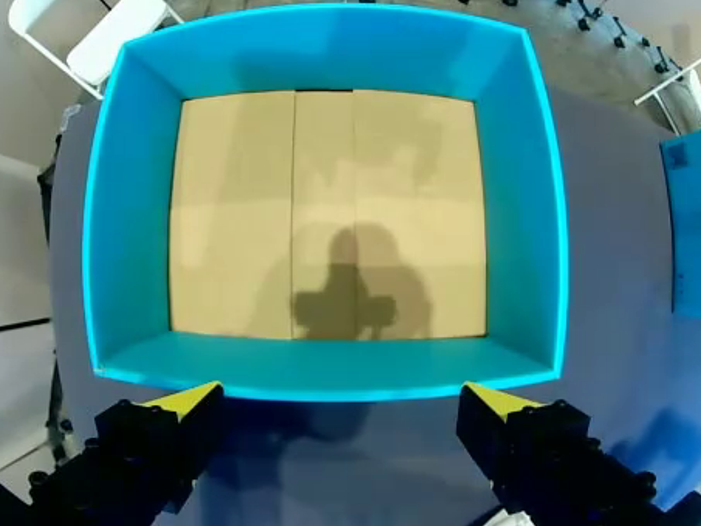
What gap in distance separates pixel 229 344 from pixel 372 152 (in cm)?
24.8

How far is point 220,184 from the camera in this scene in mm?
334

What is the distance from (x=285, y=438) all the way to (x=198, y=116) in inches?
15.50

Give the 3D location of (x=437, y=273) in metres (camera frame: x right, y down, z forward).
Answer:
(0.092, 0.011, 0.339)

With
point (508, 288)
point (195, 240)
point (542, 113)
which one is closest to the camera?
point (542, 113)

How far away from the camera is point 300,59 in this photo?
0.28 m

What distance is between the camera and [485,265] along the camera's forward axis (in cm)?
34.3

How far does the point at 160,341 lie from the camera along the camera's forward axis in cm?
28.4

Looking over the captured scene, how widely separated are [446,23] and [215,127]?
26.9 centimetres

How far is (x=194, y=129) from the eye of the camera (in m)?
0.33

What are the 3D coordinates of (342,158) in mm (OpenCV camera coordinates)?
(-8, -112, 338)

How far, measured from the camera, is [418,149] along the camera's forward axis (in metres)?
0.34

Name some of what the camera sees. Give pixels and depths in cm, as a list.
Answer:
- cardboard floor (331, 211): 33.8 cm

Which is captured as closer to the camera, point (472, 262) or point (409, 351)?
point (409, 351)

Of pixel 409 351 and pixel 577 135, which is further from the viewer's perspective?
pixel 577 135

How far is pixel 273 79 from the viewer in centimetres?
31.1

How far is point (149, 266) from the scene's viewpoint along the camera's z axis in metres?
0.29

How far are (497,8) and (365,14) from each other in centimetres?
159.3
